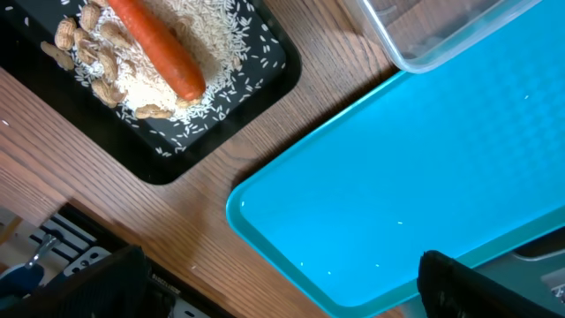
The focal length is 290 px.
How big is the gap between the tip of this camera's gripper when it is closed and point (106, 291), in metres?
0.05

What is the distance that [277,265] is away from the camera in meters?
0.37

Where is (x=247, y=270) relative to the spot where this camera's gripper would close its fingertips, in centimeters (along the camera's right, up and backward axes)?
(-4.8, -11.9, -29.8)

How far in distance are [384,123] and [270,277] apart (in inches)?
10.25

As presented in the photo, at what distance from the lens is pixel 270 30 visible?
252 millimetres

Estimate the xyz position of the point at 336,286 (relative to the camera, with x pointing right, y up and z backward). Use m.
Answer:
(0.077, -0.184, -0.414)

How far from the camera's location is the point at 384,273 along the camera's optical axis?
1.332 feet

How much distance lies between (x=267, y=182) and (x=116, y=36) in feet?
0.64

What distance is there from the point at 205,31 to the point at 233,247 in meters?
0.26

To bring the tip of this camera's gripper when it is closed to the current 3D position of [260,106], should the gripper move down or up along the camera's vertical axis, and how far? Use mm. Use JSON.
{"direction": "up", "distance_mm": 83}

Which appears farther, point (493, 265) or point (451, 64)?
point (493, 265)

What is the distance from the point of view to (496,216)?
1.204 feet

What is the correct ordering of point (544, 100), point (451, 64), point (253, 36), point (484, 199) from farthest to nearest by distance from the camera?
1. point (484, 199)
2. point (544, 100)
3. point (451, 64)
4. point (253, 36)

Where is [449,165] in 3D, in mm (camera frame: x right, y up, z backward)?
(191, -7, -327)

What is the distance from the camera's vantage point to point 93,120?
258 mm

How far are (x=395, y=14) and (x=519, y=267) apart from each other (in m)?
0.36

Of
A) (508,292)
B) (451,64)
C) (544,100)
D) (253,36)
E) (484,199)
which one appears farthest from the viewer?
(484,199)

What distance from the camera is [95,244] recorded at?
32.4cm

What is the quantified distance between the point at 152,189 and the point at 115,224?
0.239ft

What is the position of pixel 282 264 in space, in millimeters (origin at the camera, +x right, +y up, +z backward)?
(-2, -136, -372)

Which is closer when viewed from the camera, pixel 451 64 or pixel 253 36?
pixel 253 36

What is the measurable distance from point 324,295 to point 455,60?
0.34 metres

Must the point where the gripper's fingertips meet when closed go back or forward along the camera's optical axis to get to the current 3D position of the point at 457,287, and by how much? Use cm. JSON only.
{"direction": "back", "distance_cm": 2.0}

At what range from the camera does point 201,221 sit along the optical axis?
0.35m

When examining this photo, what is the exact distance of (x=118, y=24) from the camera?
0.24 meters

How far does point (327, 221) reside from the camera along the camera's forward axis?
35.5 centimetres

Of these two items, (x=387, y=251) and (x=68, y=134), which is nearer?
(x=68, y=134)
